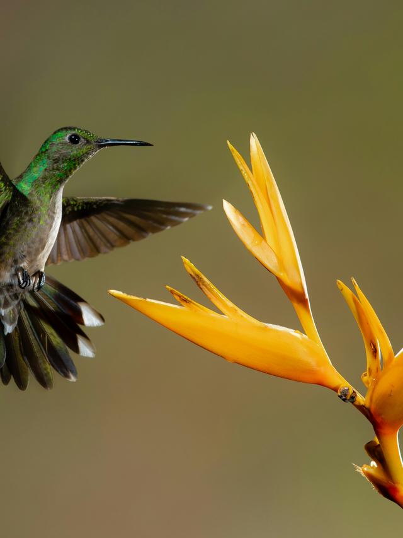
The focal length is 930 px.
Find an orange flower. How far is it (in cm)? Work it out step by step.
Position in the image: (237, 322)
Edge pixels: (230, 144), (269, 373)
Span in the image = sqrt((269 - 230)^2 + (373 - 144)^2) = 232 px
Physical span: about 8.8 cm
Distance from the camera = focal length * physical span / span in the image = 930 * 8.8 / 232 = 35.3 cm
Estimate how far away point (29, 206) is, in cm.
47.6
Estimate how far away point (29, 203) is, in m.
0.48
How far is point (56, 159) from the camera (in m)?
0.47
